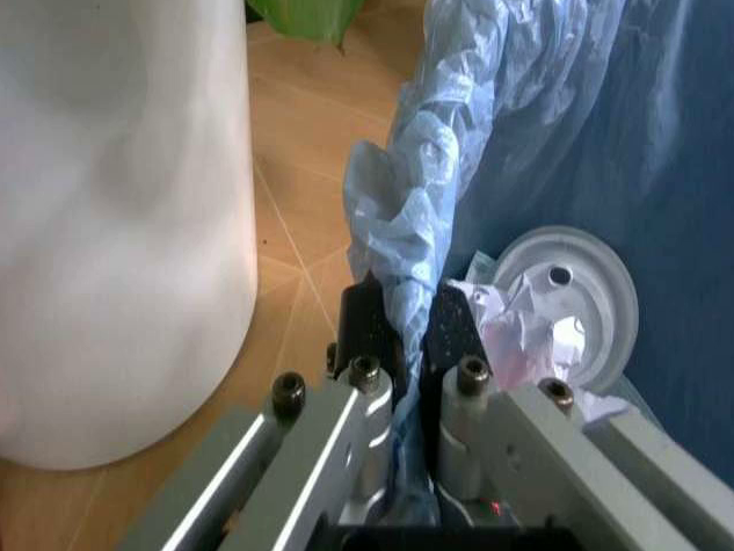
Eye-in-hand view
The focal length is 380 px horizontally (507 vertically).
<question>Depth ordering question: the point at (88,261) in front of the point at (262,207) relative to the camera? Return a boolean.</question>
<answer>true</answer>
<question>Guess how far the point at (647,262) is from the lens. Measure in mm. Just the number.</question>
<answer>212</answer>
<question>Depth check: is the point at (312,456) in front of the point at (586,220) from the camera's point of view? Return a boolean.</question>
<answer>true</answer>
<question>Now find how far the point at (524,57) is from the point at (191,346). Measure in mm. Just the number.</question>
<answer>327</answer>
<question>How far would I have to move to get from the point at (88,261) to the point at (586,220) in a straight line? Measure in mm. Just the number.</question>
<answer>297</answer>
